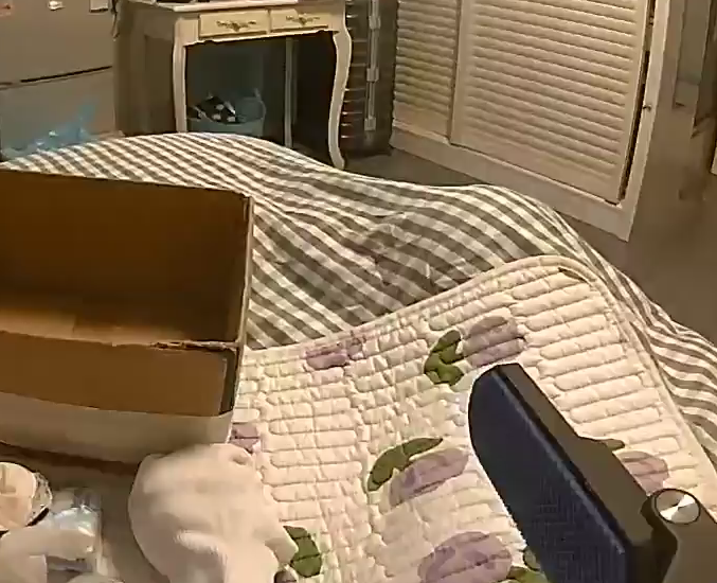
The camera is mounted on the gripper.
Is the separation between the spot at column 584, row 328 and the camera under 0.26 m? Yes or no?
no
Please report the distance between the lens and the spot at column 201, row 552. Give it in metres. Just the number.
0.287
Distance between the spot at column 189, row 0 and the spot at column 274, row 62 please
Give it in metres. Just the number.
0.617
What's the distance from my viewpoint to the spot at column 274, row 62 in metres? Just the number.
2.581
